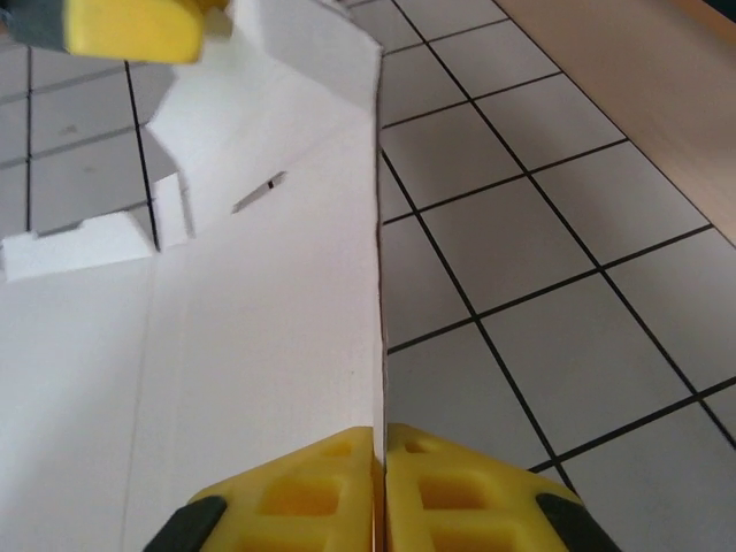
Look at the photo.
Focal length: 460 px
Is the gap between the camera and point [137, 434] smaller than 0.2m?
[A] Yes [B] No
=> [B] No
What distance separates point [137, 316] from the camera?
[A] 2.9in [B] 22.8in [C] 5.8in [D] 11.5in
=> [D] 11.5in
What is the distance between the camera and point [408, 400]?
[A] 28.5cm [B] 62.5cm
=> [A] 28.5cm
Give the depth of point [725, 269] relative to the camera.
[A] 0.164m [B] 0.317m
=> [B] 0.317m
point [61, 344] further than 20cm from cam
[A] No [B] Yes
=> [B] Yes
